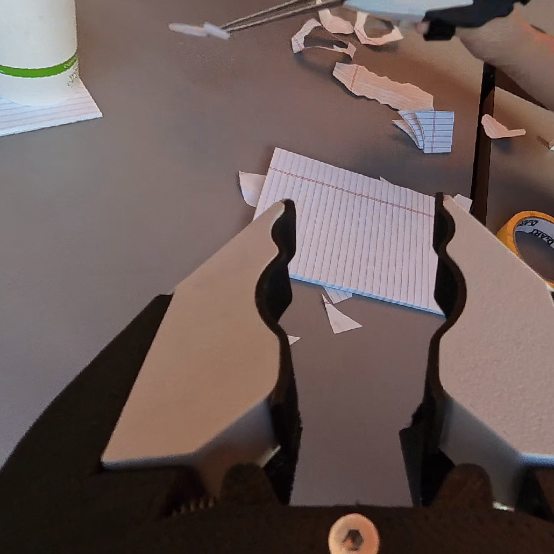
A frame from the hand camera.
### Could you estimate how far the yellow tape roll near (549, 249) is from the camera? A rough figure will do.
Maybe 41 cm.

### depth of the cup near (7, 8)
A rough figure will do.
It's about 31 cm away.

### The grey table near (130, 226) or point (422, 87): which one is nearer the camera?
Looks like the grey table near (130, 226).

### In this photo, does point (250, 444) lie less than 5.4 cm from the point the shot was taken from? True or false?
false

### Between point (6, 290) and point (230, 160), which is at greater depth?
Point (230, 160), I'd say.

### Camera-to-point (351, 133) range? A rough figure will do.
I'd say 45 cm.

